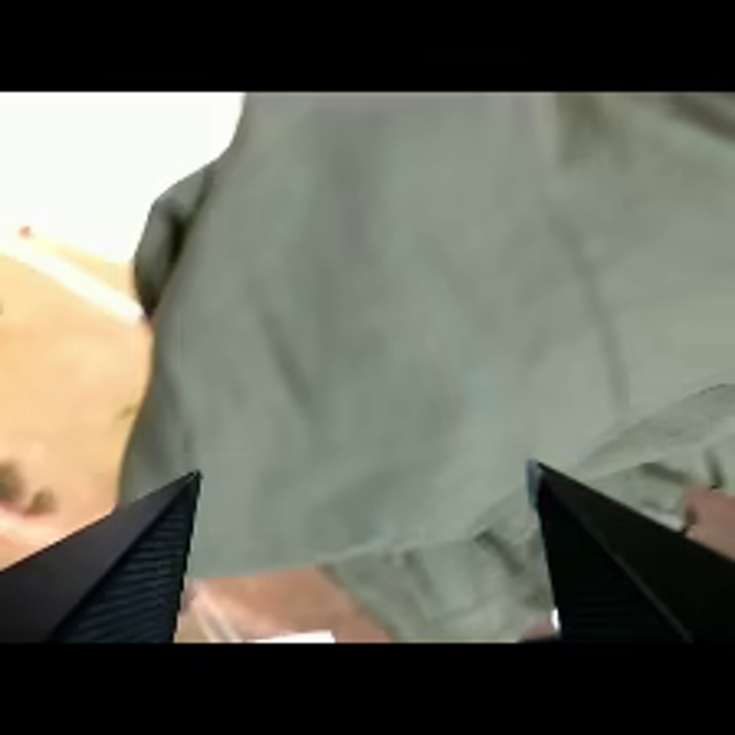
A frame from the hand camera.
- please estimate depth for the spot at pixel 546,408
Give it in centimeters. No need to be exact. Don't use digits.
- Thirty-six centimetres.
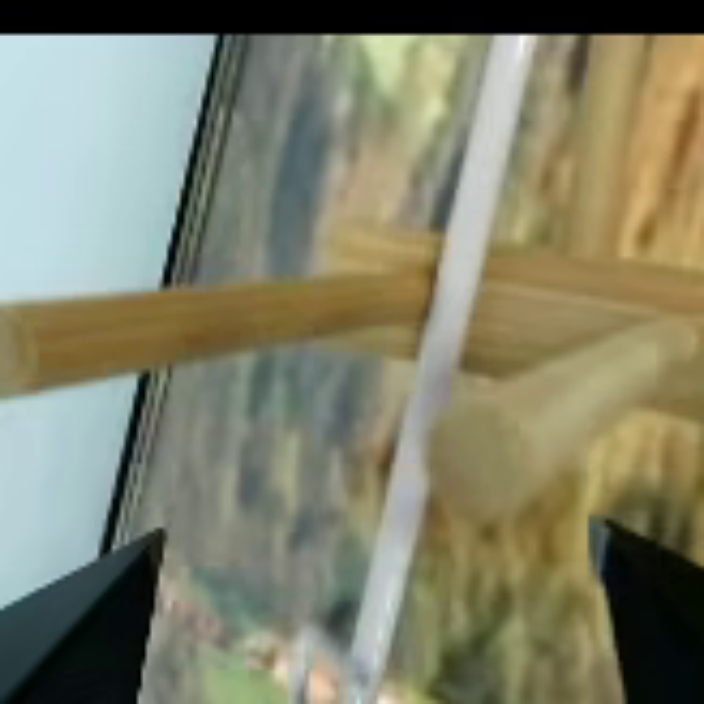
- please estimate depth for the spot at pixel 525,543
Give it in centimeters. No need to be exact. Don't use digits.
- Twenty-one centimetres.
